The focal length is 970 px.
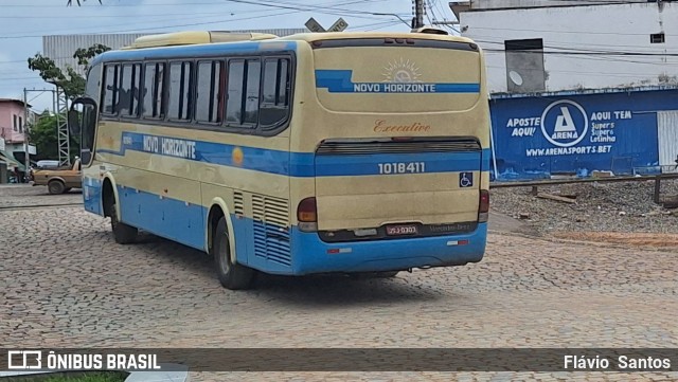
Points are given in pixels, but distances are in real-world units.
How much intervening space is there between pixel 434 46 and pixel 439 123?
912 mm

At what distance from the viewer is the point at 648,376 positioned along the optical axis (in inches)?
278

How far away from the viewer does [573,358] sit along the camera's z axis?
7.66 metres

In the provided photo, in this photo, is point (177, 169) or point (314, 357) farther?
point (177, 169)

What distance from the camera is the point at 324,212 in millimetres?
10828

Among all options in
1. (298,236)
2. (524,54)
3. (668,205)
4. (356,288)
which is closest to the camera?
(298,236)

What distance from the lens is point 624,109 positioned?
116 ft

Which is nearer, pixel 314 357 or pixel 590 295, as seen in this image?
pixel 314 357

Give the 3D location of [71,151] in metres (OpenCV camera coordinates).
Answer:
(-20.03, -2.94, 72.31)

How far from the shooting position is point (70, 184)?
1462 inches

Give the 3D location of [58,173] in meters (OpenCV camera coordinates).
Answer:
(-10.76, -0.69, 37.06)

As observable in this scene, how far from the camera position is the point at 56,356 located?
835 cm

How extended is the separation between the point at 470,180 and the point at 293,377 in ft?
16.1

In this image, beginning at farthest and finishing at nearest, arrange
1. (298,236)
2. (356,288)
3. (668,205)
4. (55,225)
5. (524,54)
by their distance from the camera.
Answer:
(524,54) → (668,205) → (55,225) → (356,288) → (298,236)

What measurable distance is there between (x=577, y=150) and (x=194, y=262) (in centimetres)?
2325

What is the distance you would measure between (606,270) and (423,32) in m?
5.03

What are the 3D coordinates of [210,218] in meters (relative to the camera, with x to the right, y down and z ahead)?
(-1.72, 0.37, 12.93)

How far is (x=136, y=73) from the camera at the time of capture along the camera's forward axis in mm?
15516

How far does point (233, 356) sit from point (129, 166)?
8221mm

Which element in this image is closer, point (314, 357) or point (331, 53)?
point (314, 357)

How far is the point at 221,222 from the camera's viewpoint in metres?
12.6

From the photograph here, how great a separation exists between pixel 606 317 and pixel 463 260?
231 cm

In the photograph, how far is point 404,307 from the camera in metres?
11.1
